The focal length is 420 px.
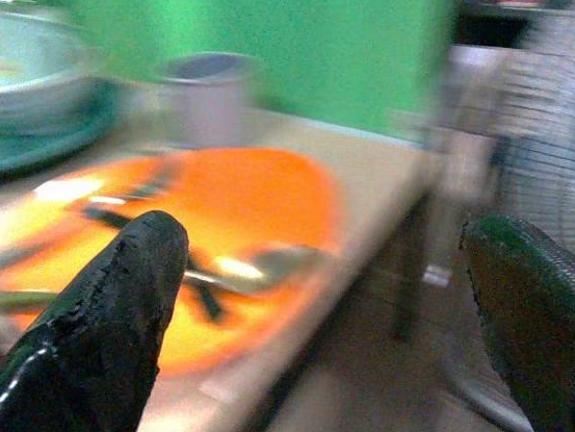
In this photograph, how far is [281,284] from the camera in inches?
9.74

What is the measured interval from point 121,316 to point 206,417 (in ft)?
0.49

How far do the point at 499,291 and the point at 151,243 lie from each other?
0.229ft

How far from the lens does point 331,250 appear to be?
0.27m

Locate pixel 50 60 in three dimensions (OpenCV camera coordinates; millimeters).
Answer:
(-236, -154, 418)

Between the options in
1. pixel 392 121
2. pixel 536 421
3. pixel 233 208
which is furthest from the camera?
pixel 392 121

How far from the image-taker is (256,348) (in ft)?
0.72

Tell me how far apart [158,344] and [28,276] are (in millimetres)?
232

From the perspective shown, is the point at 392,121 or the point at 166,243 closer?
the point at 166,243

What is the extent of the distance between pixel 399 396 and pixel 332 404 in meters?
0.14

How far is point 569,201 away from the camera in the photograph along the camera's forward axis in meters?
0.36

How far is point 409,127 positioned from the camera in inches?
15.39

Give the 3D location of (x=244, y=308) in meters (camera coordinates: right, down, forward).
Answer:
(-0.024, 0.052, 0.238)

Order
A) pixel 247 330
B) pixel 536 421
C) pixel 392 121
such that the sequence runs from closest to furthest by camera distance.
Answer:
pixel 536 421 → pixel 247 330 → pixel 392 121

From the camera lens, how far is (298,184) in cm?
33.7

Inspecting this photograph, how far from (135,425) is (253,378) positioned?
142mm

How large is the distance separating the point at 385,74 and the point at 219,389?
0.30 meters

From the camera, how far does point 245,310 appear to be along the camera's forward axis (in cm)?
23.8

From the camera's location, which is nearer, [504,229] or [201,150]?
[504,229]

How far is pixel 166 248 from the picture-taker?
0.295 ft

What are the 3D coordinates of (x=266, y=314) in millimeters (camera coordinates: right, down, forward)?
(-11, 54, 232)

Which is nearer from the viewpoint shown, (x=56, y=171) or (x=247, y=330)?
(x=247, y=330)

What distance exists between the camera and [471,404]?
1.614 feet
